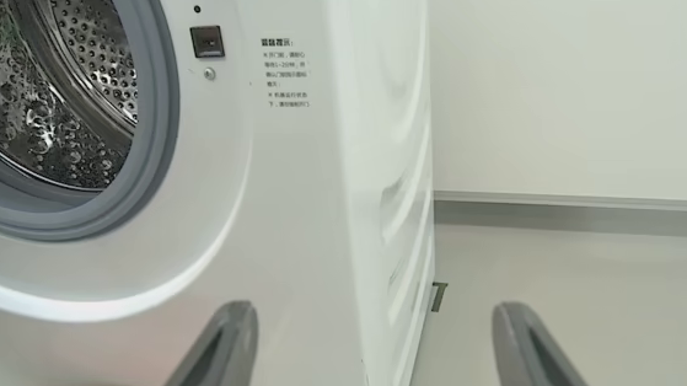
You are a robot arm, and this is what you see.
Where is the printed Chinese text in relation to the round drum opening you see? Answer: The printed text is on the front panel, to the right of the round drum opening.
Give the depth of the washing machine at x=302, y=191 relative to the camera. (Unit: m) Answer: 0.469
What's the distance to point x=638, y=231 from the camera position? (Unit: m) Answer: 1.101
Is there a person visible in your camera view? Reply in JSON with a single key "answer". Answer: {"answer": "no"}
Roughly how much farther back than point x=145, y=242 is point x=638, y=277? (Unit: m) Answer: 0.412
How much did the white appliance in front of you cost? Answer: Can't tell from the photo.
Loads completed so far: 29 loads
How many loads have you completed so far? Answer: 29 loads
